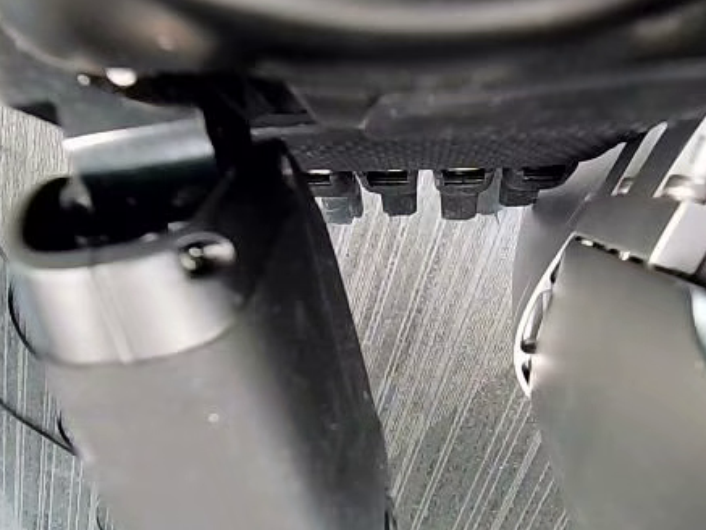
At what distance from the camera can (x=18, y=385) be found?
84.6cm

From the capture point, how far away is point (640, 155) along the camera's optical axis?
95 mm

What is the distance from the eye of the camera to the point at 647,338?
0.066 meters

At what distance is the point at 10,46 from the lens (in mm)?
52

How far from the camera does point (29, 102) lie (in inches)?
2.08

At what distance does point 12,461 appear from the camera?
0.891 meters

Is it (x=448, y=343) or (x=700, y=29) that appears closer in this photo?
(x=700, y=29)

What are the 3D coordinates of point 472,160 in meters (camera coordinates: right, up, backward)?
(0.023, 0.020, -0.095)

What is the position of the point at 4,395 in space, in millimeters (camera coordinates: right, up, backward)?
(-559, -214, -858)

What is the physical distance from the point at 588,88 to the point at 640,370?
4.1 cm

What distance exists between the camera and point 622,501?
0.062m

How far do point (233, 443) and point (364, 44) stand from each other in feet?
0.129

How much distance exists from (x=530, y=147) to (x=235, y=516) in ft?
0.237

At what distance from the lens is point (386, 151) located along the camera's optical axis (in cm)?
8.8

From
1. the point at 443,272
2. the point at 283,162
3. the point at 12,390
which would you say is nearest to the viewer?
the point at 283,162

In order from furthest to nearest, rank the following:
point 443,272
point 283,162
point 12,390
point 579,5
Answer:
point 12,390 → point 443,272 → point 283,162 → point 579,5

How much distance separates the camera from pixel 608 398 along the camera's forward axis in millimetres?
70

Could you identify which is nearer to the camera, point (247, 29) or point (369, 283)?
point (247, 29)

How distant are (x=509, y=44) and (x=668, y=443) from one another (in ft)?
0.168

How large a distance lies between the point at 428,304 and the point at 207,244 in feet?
1.999

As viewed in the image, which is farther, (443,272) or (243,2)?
(443,272)

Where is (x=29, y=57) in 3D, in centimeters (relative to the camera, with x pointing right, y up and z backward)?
(-3.0, 1.9, -5.2)
